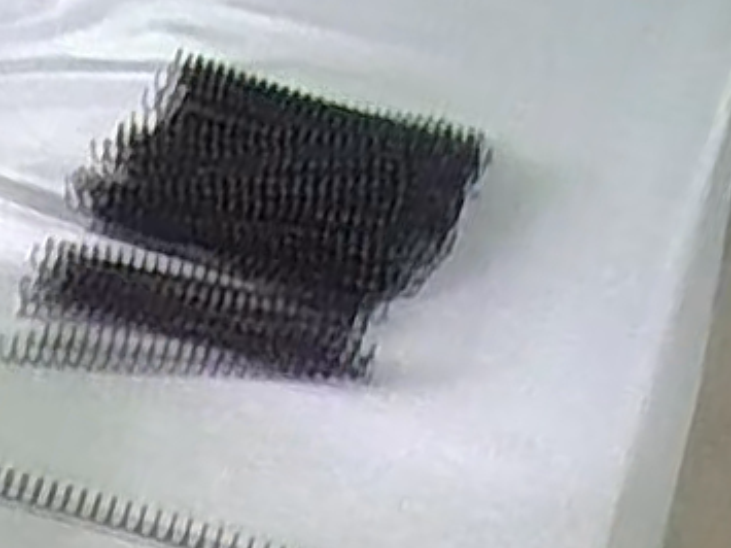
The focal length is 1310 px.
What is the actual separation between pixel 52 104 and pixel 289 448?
1.053 ft

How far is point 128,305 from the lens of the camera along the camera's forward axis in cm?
60.9

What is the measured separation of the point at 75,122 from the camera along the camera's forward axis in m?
0.74

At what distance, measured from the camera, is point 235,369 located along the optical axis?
1.921ft

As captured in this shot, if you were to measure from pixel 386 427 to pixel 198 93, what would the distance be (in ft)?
0.72

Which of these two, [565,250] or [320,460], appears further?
[565,250]

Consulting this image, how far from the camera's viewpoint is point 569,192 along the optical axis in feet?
2.44

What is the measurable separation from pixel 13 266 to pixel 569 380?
271mm

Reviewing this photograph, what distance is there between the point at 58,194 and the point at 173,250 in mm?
79

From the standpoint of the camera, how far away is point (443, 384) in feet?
1.95

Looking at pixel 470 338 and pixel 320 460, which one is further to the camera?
pixel 470 338

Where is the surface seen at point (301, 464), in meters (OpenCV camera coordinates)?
(-0.027, 0.080, 0.548)

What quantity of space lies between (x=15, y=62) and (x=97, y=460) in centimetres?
35.2

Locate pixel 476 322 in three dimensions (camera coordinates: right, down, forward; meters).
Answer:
(0.053, 0.023, 0.635)

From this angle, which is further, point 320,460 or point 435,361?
point 435,361

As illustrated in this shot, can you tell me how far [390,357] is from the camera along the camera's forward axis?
0.60m

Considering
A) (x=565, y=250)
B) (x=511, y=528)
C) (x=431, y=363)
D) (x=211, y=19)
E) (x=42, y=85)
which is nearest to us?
(x=511, y=528)

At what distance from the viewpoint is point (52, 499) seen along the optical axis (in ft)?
1.70

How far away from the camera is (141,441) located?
21.73 inches

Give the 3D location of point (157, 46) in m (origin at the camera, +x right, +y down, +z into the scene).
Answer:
(-0.132, -0.145, 0.830)

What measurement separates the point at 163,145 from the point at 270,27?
24.8 cm

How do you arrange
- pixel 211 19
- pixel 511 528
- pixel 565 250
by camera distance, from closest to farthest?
pixel 511 528
pixel 565 250
pixel 211 19

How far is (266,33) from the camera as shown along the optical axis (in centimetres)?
87.9
